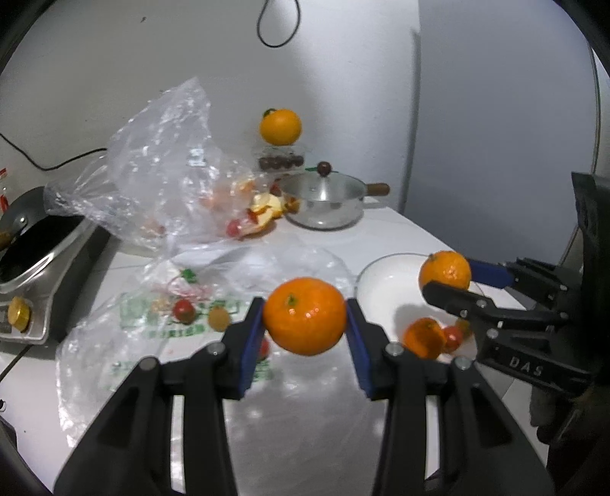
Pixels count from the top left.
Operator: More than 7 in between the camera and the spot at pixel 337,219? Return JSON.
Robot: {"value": true}
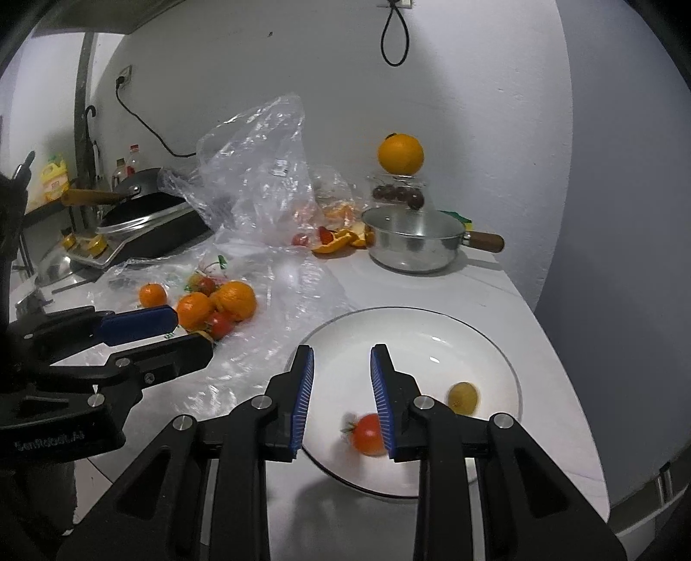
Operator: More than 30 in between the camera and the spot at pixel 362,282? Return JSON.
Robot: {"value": false}
